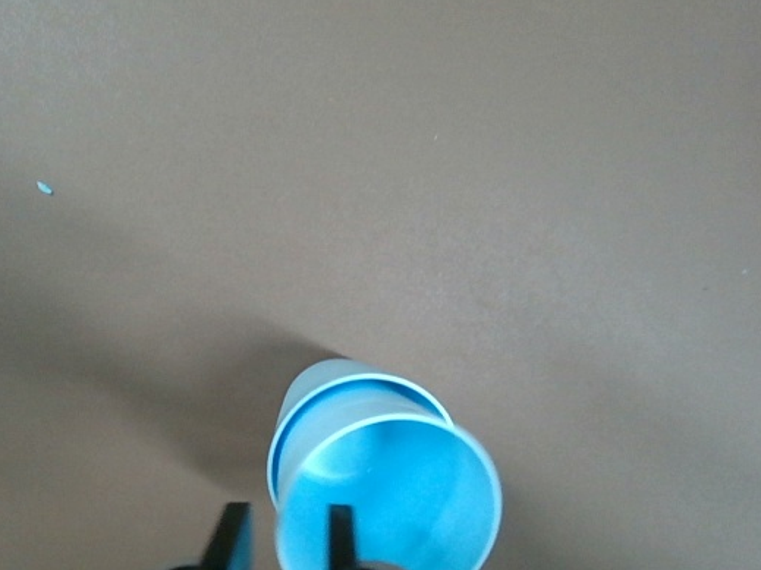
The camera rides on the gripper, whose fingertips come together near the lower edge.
Determine if the end effector, advanced 0.3 m along its pointing direction, would still be short of the blue cup near x=367, y=440.
=> no
Which side of the fingers is the blue cup near x=367, y=440 on, and how far over, in m? Positive means left.
=> -0.031
